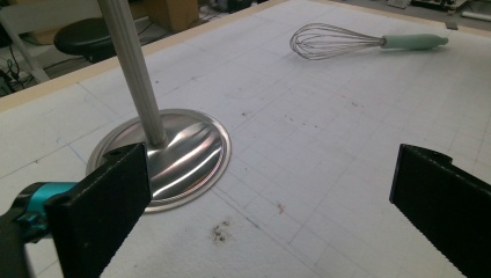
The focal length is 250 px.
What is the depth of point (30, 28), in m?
1.47
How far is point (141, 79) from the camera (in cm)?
20.5
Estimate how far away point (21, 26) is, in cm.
144.1
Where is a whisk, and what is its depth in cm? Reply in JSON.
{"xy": [358, 41], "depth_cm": 47.6}
